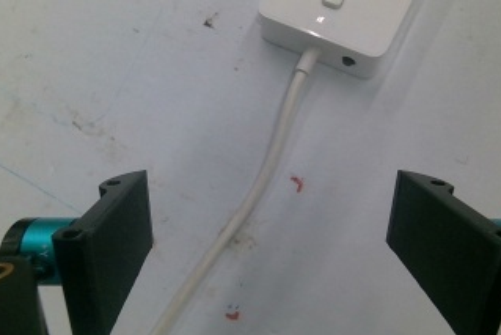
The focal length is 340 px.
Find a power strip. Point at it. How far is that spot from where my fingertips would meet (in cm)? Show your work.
Where the fingertips would meet: pixel (269, 211), depth ~ 11.4 cm
Power strip: pixel (349, 27), depth ~ 20.4 cm
Forward = object depth - fingertip depth = 20.4 - 11.4 = 9.0 cm
Right of the fingertips ~ 5.6 cm
Down from the fingertips ~ -10.4 cm
Distance = sqrt(forward**2 + right**2 + down**2) = sqrt(9.0**2 + 5.6**2 + (-10.4)**2) = 14.8 cm
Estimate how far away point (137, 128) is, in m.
0.253
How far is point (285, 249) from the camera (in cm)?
22.4
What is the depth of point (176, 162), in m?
0.244
